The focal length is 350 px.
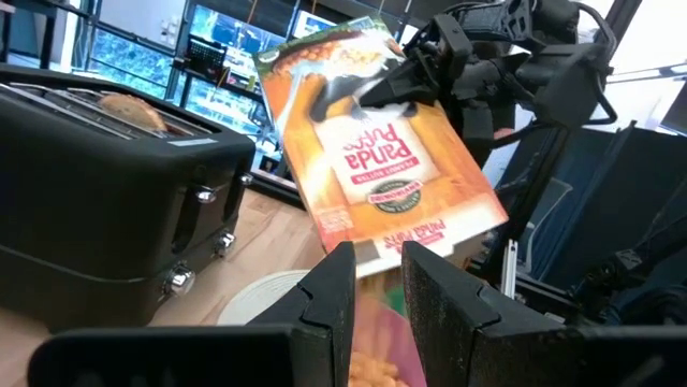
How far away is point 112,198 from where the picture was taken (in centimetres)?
25.0

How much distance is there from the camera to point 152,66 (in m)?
3.81

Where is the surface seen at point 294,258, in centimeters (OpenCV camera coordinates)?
(-8.3, 9.7, 55.0)

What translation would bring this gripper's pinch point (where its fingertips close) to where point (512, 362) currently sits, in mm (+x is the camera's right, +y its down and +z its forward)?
(13, 4, -62)

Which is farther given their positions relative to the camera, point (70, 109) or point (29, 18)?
point (29, 18)

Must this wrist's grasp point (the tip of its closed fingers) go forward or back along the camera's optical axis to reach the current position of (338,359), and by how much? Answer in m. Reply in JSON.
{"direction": "back", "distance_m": 0.046}

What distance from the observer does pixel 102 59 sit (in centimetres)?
376.2

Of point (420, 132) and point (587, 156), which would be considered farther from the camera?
point (587, 156)

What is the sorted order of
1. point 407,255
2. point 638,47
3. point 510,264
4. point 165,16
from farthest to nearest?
1. point 165,16
2. point 638,47
3. point 510,264
4. point 407,255

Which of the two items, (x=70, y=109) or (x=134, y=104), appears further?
(x=134, y=104)

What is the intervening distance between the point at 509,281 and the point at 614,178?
118.06 inches

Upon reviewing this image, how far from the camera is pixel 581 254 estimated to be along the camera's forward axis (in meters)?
3.04

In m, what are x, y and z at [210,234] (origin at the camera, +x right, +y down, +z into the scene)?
(-0.153, 0.042, 0.391)

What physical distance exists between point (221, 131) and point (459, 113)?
286 mm

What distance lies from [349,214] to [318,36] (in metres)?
0.24

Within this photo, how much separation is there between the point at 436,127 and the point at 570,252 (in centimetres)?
344.0

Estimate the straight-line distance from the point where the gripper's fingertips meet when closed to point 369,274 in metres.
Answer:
0.18

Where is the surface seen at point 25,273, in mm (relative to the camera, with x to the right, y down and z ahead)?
(-245, 58, 262)

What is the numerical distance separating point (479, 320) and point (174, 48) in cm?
455.1

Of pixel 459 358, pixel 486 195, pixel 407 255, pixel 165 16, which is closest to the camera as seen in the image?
pixel 459 358

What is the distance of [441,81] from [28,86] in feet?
1.30

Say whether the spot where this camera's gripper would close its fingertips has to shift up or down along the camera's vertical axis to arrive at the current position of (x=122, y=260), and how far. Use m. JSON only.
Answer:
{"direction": "down", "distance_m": 0.030}

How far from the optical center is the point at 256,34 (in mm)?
3976

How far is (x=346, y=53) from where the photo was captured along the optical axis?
0.40m

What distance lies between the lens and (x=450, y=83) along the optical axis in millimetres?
346

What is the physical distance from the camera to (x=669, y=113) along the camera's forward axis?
3.05 metres

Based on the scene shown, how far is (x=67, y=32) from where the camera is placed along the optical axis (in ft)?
11.37
